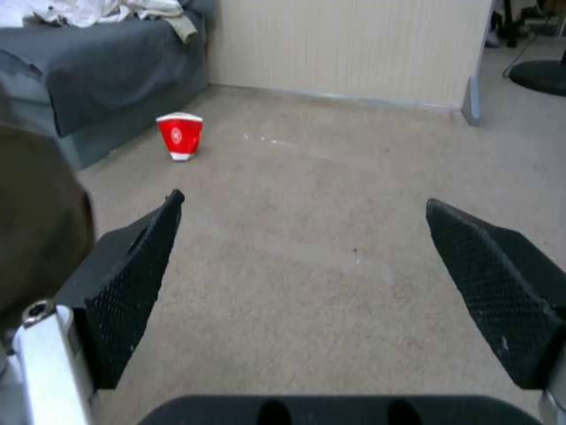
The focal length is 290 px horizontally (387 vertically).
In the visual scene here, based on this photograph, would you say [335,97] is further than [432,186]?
Yes

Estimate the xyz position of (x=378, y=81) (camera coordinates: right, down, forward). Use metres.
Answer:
(0.409, -0.424, 1.240)

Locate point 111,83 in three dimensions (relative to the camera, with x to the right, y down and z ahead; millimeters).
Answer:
(-550, -309, 919)

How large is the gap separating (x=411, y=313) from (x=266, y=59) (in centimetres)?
111.9

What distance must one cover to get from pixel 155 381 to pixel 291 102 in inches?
40.89

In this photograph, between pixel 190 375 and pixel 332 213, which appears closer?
pixel 190 375

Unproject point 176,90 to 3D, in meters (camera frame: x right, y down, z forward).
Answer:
(-0.456, -0.391, 1.234)

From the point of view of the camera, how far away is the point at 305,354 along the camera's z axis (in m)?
0.468

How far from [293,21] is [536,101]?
1076 millimetres

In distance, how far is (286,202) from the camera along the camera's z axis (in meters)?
0.768

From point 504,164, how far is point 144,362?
3.366ft

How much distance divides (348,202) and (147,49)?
820 mm

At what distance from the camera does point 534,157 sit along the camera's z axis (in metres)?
0.891

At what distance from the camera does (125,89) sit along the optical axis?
97.2cm

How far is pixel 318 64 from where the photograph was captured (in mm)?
1290

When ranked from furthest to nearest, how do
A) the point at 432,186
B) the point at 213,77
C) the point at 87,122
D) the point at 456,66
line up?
the point at 213,77
the point at 456,66
the point at 87,122
the point at 432,186

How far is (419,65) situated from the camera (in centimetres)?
116.9

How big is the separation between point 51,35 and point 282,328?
993 millimetres

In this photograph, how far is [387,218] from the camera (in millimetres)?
708

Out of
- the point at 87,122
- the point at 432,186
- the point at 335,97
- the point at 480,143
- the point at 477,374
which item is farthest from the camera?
the point at 335,97

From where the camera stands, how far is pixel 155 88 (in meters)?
1.082

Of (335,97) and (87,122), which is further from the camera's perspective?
(335,97)

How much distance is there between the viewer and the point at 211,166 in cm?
92.1
